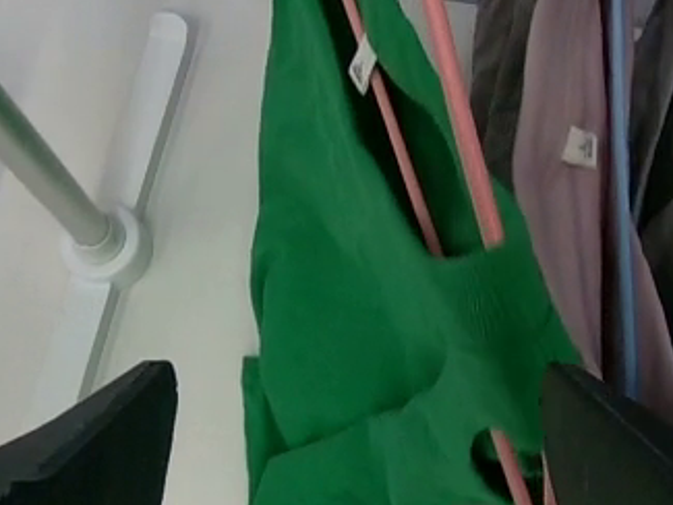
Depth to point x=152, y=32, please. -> 0.608 metres, roughly.
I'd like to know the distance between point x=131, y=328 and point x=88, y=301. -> My estimate is 0.034 metres.
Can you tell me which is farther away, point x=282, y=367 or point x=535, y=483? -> I'd go with point x=282, y=367.
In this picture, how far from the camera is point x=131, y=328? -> Looks like 0.554 metres.
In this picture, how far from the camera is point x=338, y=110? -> Roughly 0.283 metres.
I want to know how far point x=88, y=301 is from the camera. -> Maybe 0.541 metres.
